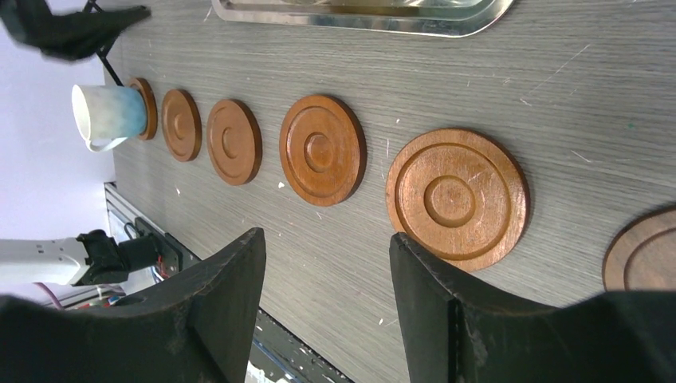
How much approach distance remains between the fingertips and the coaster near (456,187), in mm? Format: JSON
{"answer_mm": 88}

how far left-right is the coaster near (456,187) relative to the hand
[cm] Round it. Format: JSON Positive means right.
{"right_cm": 9}

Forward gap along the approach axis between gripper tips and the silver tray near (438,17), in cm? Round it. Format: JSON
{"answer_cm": 17}

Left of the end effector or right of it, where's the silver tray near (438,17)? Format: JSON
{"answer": "right"}

